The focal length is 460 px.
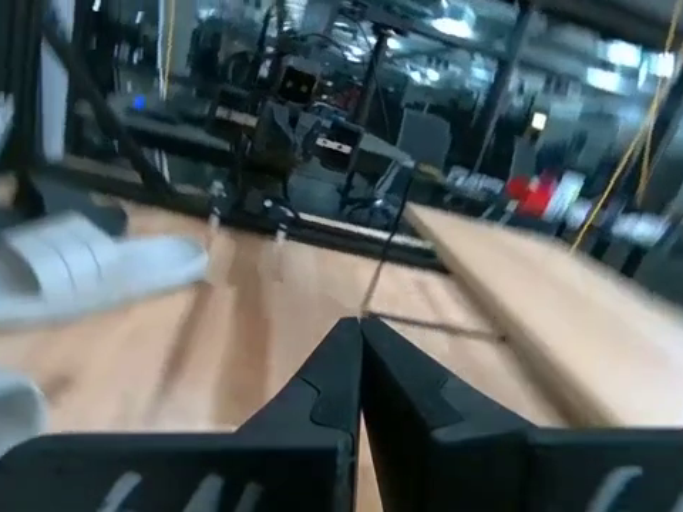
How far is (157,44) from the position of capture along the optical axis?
3004 mm

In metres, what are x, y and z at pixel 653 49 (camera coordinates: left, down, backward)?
(-2.199, -1.462, -3.323)

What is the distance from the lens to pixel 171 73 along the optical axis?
3062 millimetres

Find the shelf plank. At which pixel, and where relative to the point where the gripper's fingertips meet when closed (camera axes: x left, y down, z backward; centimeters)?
(568, 290), offset (-17.4, 0.9, -26.3)

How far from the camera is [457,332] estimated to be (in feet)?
2.00

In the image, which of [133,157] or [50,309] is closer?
[50,309]

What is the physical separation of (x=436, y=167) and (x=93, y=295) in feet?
11.21

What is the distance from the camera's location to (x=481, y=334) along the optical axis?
0.62 m

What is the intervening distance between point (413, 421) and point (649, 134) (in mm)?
4181

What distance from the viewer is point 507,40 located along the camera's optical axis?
10.965 ft

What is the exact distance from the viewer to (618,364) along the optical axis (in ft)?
0.86

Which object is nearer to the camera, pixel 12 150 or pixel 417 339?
pixel 417 339

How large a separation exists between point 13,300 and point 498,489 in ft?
1.38

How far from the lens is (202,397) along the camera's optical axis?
35.2 centimetres

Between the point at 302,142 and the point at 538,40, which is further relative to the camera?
the point at 538,40

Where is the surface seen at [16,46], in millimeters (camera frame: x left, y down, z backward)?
(460, -297, -625)

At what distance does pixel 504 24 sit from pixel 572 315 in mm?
3575

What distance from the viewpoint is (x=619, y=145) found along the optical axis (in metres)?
3.52

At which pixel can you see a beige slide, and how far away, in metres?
(77, 270), 0.385 metres
